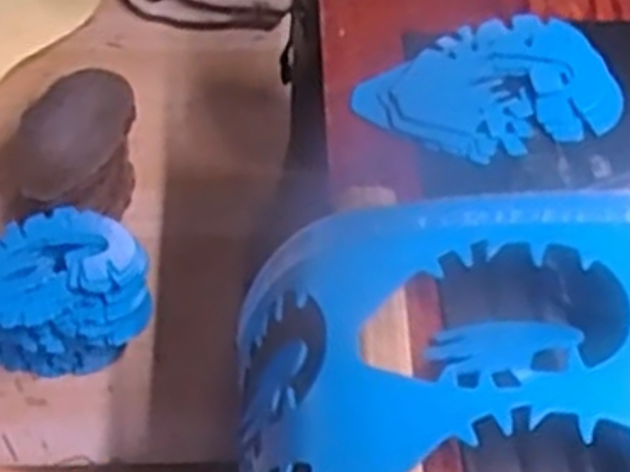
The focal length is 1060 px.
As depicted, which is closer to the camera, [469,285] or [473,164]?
[469,285]

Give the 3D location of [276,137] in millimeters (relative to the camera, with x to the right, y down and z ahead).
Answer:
(-34, -88, 937)

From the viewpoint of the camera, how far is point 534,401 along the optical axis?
0.474 meters

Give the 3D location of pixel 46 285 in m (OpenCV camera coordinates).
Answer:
(-0.188, 0.034, 0.742)

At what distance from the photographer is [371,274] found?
52.5 cm

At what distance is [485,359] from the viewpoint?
50.2 cm

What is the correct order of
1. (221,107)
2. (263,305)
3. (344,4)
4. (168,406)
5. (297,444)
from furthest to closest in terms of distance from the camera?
1. (221,107)
2. (168,406)
3. (344,4)
4. (263,305)
5. (297,444)

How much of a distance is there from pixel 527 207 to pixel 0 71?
1.934 feet

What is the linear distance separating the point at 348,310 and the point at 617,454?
136mm

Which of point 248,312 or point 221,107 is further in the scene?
point 221,107

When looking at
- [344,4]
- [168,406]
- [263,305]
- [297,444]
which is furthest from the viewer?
[168,406]

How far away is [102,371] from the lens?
0.808 metres

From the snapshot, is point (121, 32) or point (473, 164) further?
point (121, 32)

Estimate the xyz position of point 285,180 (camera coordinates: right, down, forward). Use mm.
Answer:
(-26, -49, 916)

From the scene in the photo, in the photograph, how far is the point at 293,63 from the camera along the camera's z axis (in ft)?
2.982

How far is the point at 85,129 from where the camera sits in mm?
847

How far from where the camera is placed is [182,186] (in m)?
0.914

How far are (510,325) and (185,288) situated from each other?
38.3 centimetres

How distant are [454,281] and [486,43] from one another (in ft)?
0.609

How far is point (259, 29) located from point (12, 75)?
0.238m

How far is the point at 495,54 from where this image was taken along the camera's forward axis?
0.638 metres

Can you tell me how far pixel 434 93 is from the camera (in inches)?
24.61

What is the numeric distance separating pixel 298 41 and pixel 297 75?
38 mm
